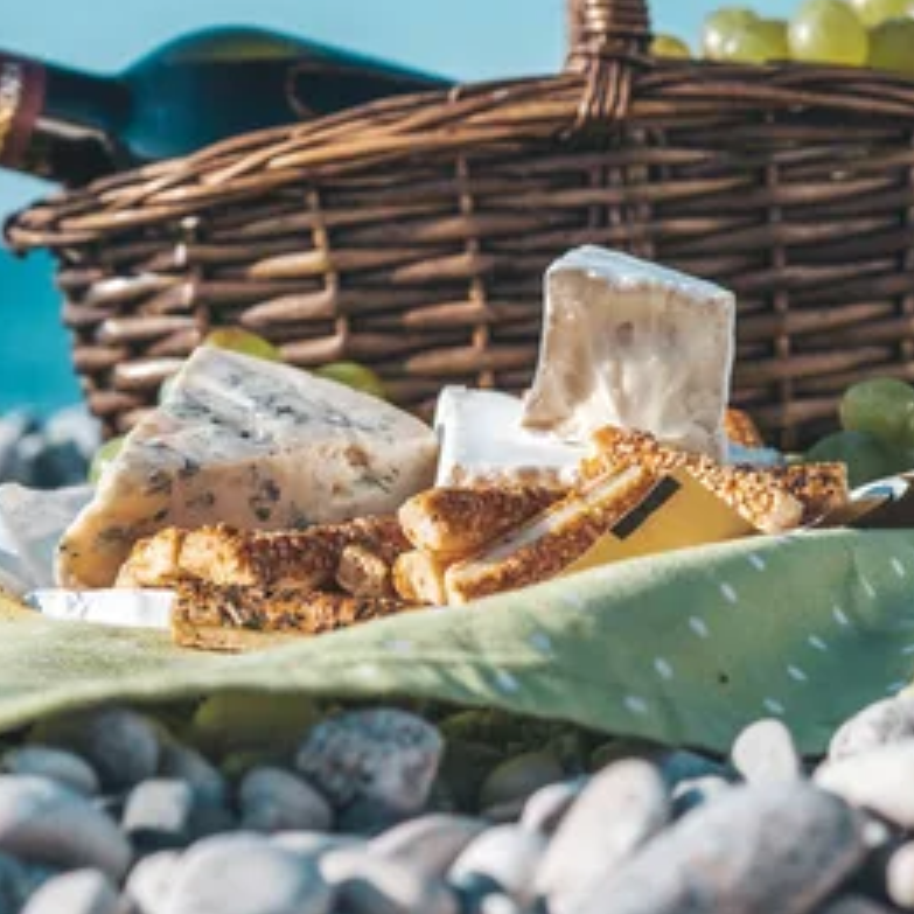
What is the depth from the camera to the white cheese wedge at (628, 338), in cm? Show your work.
Edges: (537, 356), (735, 356)
Physical size parallel to the image plane ≈ 4.4 cm
Apparent size = 735 − 537 = 198 px
Focal length ≈ 3010 px
Distance from the camera = focal length × physical size ÷ apparent size = 3010 × 4.4 ÷ 198 = 66.9 cm
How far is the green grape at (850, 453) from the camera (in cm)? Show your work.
Edges: (814, 444), (905, 470)
Physical size parallel to the image plane ≈ 2.4 cm
Apparent size = √((905 − 814)² + (470 − 444)²) = 95 px
Distance from the camera = focal length × physical size ÷ apparent size = 3010 × 2.4 ÷ 95 = 76.0 cm
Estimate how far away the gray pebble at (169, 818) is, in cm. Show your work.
Edges: (119, 819), (230, 803)
Physical size parallel to the image plane ≈ 2.0 cm
Apparent size = √((230 − 119)² + (819 − 803)²) = 112 px
Distance from the camera = focal length × physical size ÷ apparent size = 3010 × 2.0 ÷ 112 = 53.8 cm
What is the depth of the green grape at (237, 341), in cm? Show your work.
Edges: (204, 336), (280, 355)
Physical size parallel to the image plane ≈ 2.1 cm
Apparent size = √((280 − 204)² + (355 − 336)²) = 78 px
Distance from the camera = focal length × physical size ÷ apparent size = 3010 × 2.1 ÷ 78 = 81.0 cm
